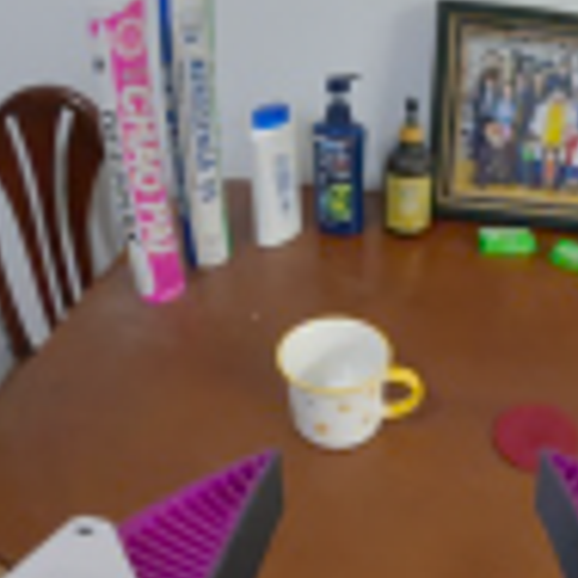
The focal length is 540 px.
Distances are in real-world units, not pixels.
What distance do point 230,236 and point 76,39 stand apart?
0.526m

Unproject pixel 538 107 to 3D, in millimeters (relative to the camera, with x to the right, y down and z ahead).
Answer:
(362, -272, 705)

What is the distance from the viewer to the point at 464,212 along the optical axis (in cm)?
80.1

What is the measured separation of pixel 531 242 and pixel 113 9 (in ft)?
2.076

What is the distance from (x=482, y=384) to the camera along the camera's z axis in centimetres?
53.9

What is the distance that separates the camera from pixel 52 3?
0.877 metres

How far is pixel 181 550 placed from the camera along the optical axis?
4.11 inches

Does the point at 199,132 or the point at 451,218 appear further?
the point at 451,218

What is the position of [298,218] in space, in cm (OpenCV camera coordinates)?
(1.2, -10.5, 80.5)

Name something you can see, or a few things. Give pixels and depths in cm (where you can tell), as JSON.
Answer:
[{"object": "white bottle", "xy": [273, 169], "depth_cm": 73.1}, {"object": "round wooden bench", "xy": [156, 433], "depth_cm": 52.4}, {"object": "dark pump bottle", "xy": [341, 156], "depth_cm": 72.4}, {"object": "yellow handle", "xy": [415, 390]}]

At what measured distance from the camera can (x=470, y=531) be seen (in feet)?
1.321

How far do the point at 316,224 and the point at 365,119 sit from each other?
19.9cm

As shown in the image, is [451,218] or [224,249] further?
[451,218]

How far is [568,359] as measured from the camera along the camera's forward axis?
54.9cm

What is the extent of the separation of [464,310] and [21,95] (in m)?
0.836

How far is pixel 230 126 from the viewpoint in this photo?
3.046ft

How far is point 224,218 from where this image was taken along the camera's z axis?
28.96 inches
